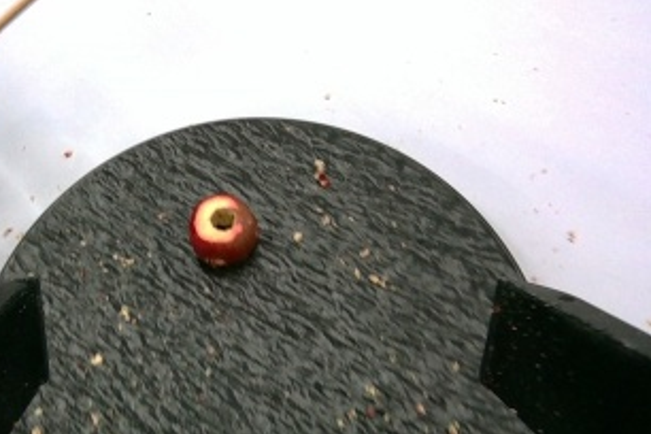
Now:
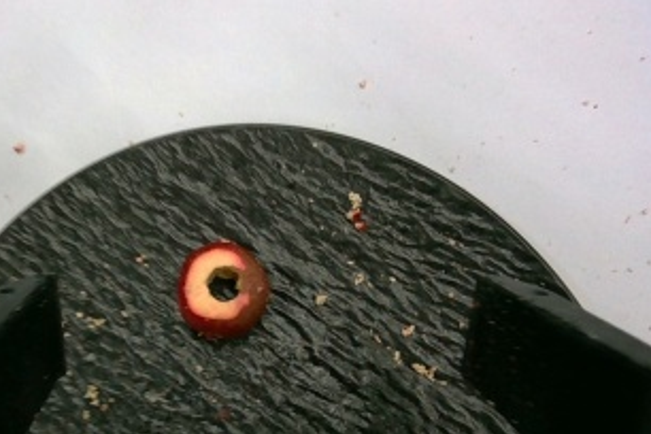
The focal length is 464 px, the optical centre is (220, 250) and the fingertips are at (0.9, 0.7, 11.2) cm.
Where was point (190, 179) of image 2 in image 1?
[198, 159]
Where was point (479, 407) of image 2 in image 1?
[422, 303]
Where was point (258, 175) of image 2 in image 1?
[248, 153]
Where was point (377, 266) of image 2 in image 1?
[339, 211]
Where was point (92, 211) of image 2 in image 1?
[123, 186]
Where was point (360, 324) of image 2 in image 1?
[328, 253]
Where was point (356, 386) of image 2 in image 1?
[328, 296]
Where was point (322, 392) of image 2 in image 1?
[302, 302]
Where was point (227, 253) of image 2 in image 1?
[226, 199]
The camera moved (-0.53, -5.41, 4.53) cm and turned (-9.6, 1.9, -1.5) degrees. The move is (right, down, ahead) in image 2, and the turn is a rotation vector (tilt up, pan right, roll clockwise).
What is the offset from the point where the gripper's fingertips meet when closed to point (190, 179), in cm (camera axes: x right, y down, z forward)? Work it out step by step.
In image 1: (198, 159)
Lens distortion: small
Without the rotation = (198, 159) rotated by (9.6, -1.9, 1.5) degrees = (185, 74)
Parallax in y = 74 − 179 = -105 px
Pixels from centre = 74 − 250 = -176 px
Depth = (focal length × move down − pixels from centre × move ahead) / parallax = (464 × (-5.41) − (-176) × 4.53) / (-105) = (-2510.24 − (-797.28)) / (-105) = -1712.96 / (-105) = 16.3 cm
Right of the camera = (x − centre x) × depth / focal length = (190 − 220) × 16.3 / 464 = -1.1 cm
Down from the camera = (y − centre y) × depth / focal length = (179 − 250) × 16.3 / 464 = -2.5 cm
Offset = (right, down, depth) − fingertips = (-1.1, -2.5, 16.3) − (0.9, 0.7, 11.2) = (-2.0, -3.2, 5.1) cm
Is that point where the fingertips would close? no
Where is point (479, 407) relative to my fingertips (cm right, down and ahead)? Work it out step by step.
In image 1: (422, 303)
Lens distortion: small
Without the rotation = (422, 303) rotated by (9.6, -1.9, 1.5) degrees = (402, 230)
Parallax in y = 230 − 407 = -177 px
Pixels from centre = 230 − 250 = -20 px
Depth = (focal length × move down − pixels from centre × move ahead) / parallax = (464 × (-5.41) − (-20) × 4.53) / (-177) = (-2510.24 − (-90.6)) / (-177) = -2419.64 / (-177) = 13.7 cm
Right of the camera ≈ 7.8 cm
Down from the camera ≈ 4.7 cm
Offset = (right, down, depth) − fingertips = (7.8, 4.7, 13.7) − (0.9, 0.7, 11.2) = (6.9, 4.0, 2.5) cm
Is that point where the fingertips would close? no
